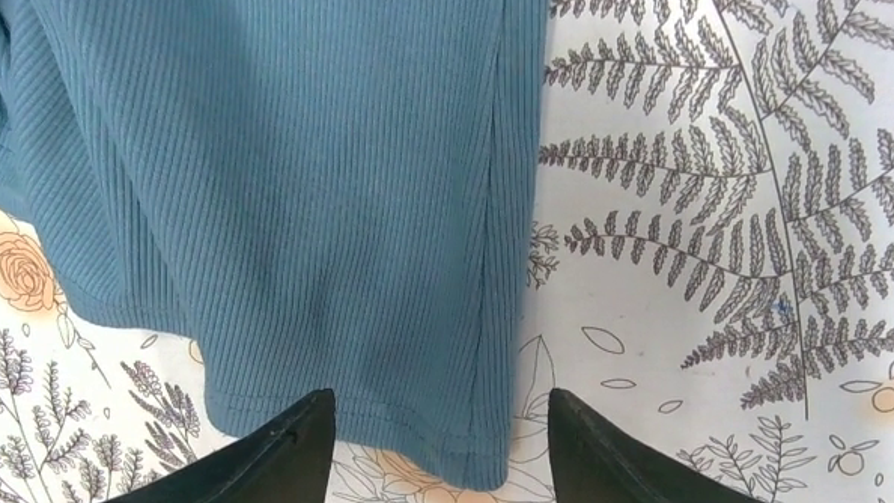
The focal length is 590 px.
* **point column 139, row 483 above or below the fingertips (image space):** Below.
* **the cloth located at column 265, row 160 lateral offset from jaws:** 1.7 inches left.
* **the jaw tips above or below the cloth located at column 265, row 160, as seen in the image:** Below.
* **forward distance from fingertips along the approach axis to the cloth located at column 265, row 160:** 1.7 inches.
